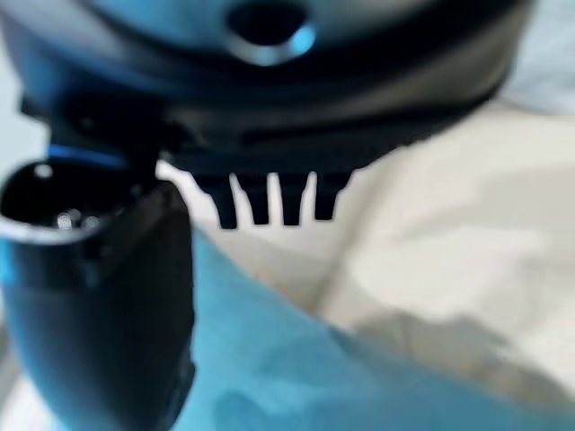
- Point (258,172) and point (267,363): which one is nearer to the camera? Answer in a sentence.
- Of point (258,172) and point (267,363), the lower depth value goes to point (258,172).
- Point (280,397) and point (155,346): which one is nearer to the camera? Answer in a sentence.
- Of point (280,397) and point (155,346), the lower depth value goes to point (155,346).
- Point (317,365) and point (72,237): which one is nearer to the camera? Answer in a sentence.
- Of point (317,365) and point (72,237), the lower depth value goes to point (72,237).
